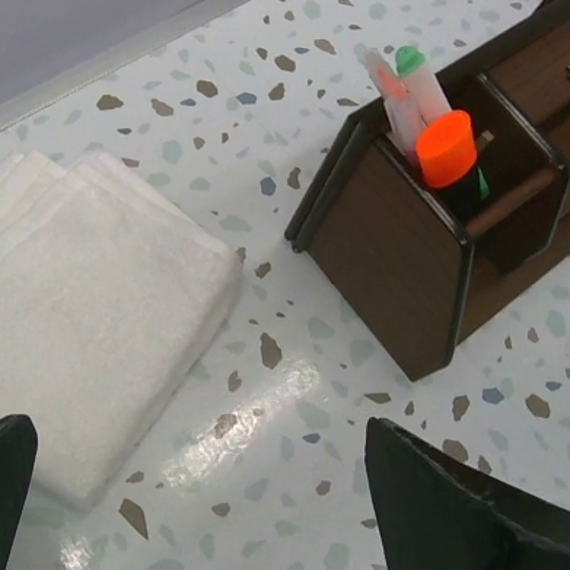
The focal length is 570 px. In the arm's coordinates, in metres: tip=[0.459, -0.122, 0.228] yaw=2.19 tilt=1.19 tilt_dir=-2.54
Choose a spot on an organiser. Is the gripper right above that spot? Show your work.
Organiser: at (439, 260)
Spot straight below the gripper: (191, 494)
Gap right in the image: about 0.123 m
Gap up in the image: about 0.107 m
Image right, in the arm's axes = (cos(yaw), sin(yaw)) = (cos(2.19), sin(2.19)) = (-0.580, 0.814)
Image up, in the arm's axes = (-sin(yaw), cos(yaw)) = (-0.814, -0.580)
Move = gap right * image right + gap up * image up = 0.123 * (-0.580, 0.814) + 0.107 * (-0.814, -0.580) = (-0.158, 0.038) m
Goal = tip + move = (0.459, -0.122) + (-0.158, 0.038) = (0.301, -0.084) m
Distance to move = sqrt((-0.158)^2 + 0.038^2) = 0.163 m
Lined up (within 0.02 m)? 0.163 >= 0.02, so no
